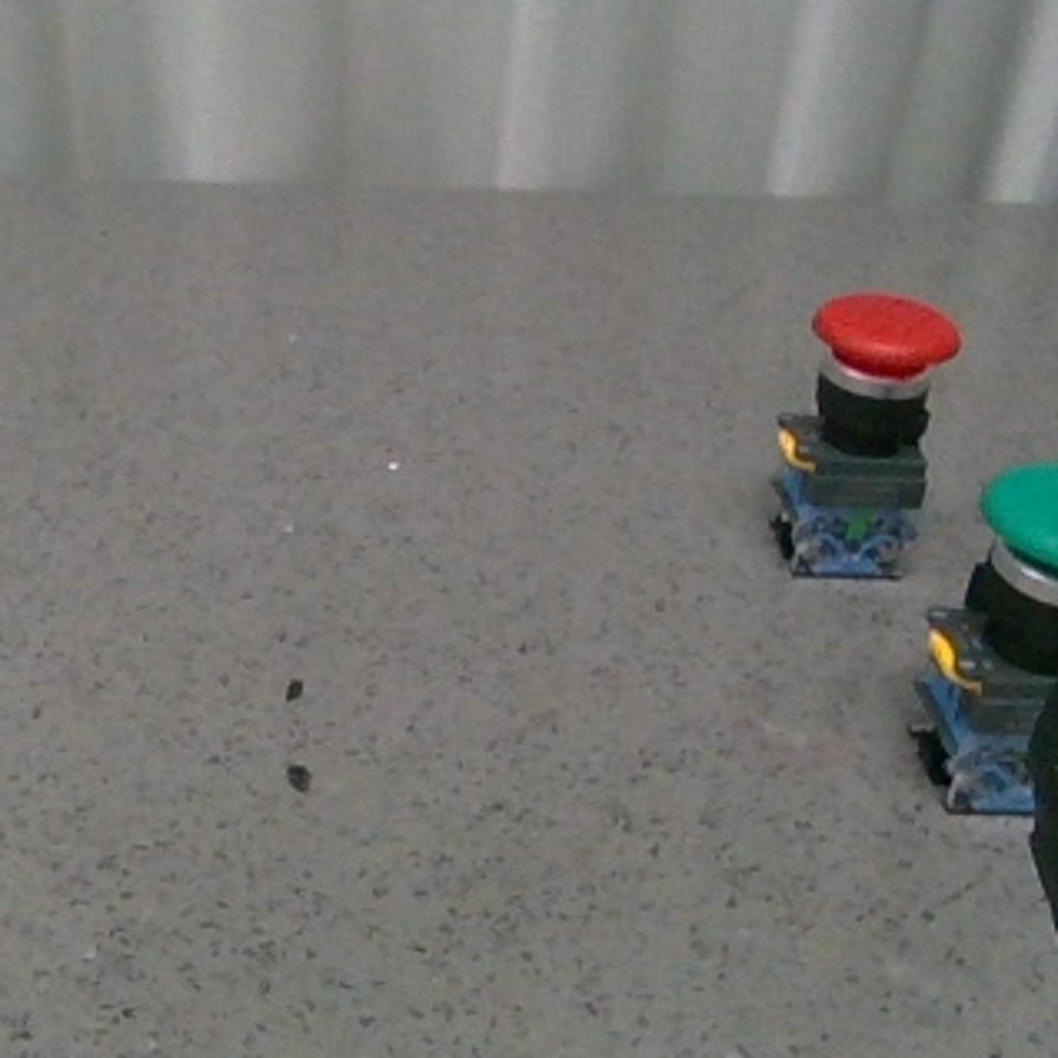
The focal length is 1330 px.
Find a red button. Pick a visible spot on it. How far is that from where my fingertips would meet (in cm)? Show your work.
Where the fingertips would meet: at (455, 728), depth ≈ 10.2 cm
Red button: at (889, 337), depth ≈ 35.4 cm
Forward = object depth - fingertip depth = 35.4 - 10.2 = 25.2 cm
Right of the fingertips ≈ 13.8 cm
Down from the fingertips ≈ -5.1 cm
Distance = √(forward² + right² + down²) = √(25.2² + 13.8² + (-5.1)²) = 29.2 cm
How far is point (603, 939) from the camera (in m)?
0.271
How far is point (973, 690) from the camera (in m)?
0.285
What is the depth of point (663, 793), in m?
0.309
